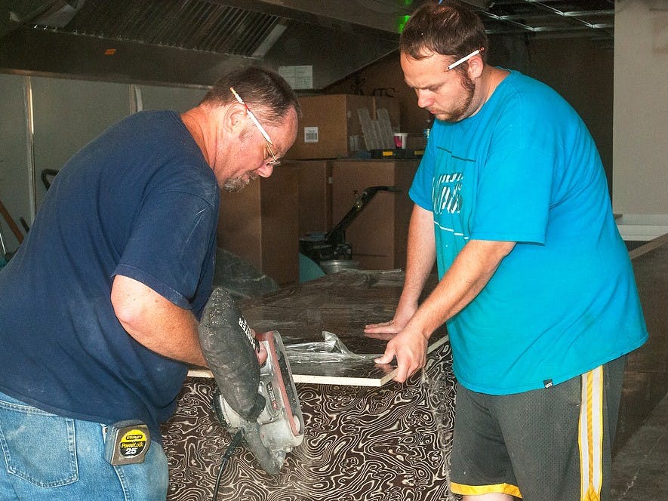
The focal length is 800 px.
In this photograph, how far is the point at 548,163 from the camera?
1.61 meters

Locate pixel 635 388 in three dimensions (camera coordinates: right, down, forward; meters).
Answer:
(1.29, 0.59, 3.44)

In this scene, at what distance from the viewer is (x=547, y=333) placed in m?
1.72

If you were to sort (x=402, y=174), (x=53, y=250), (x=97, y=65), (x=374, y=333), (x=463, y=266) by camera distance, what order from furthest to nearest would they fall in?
(x=402, y=174) > (x=97, y=65) > (x=374, y=333) > (x=463, y=266) > (x=53, y=250)

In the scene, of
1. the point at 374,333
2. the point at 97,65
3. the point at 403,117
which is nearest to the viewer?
the point at 374,333

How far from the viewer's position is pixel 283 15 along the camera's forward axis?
3.65 meters

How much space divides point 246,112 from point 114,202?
32cm

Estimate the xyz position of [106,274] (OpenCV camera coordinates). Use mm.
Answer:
(-371, 39, 1306)

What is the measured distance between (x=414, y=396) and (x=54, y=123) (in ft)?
9.58

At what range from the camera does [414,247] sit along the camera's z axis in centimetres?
218

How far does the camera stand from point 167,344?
1301 mm

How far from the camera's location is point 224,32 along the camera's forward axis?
445 centimetres

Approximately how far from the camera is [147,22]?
4.05m

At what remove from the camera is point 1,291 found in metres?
1.35

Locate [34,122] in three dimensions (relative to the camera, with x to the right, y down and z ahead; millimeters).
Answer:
(-1552, -663, 4147)

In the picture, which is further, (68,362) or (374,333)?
(374,333)

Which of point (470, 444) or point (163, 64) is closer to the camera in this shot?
point (470, 444)

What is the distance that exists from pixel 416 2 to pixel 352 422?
2.72 m

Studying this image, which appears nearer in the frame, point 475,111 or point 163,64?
point 475,111

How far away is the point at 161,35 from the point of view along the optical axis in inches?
164

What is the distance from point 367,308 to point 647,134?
13.8 ft

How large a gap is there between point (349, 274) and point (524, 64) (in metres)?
6.42

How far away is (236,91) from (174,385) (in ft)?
1.83
